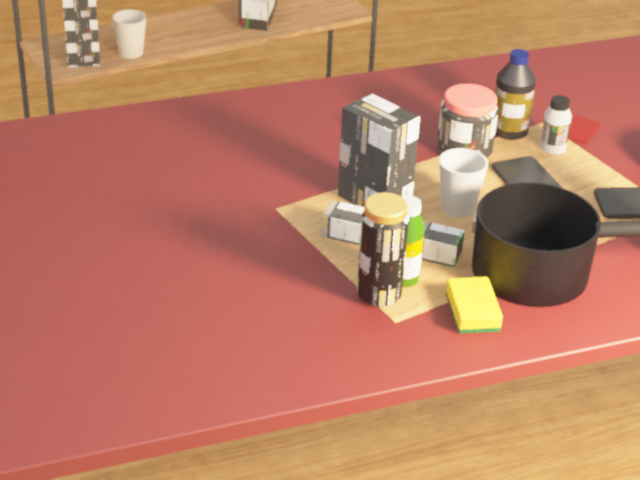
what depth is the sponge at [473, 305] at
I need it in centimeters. ~176 cm
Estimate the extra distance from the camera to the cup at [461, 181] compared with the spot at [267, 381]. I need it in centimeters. ~26 cm
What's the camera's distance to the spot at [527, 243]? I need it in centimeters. ~192 cm
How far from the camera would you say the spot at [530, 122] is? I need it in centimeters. ~221 cm
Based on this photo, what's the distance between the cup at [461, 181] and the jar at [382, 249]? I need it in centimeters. ~25 cm
